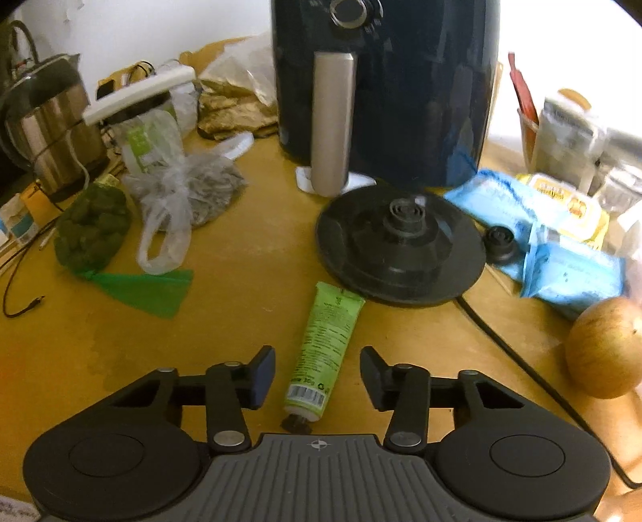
Input: what depth is the green tube near (329, 333) at
Give it in mm. Roughly is fine. Answer in a sentence.
Output: The green tube near (329, 333) is at a depth of 183mm.
Input: If you measured straight from pixel (436, 198) to the green tube near (329, 333) with a ruler, what would you get? Give it in mm. Roughly is fine. Answer in a sentence.
Output: The estimated distance from the green tube near (329, 333) to pixel (436, 198) is 171mm.
Input: The dark air fryer near (385, 80) is how far from the camera? Give it in mm. Roughly is fine. Answer in a sentence.
Output: Measured from the camera, the dark air fryer near (385, 80) is 215mm away.
Input: How far off is the dark air fryer near (385, 80) from pixel (194, 259)? Give it in mm. Roughly is fine. Answer in a sentence.
Output: The estimated distance from the dark air fryer near (385, 80) to pixel (194, 259) is 231mm.
Input: Farther one, pixel (513, 232) or pixel (436, 198)? Answer in a sentence.
Output: When pixel (513, 232) and pixel (436, 198) are compared by camera distance, the farther is pixel (436, 198).
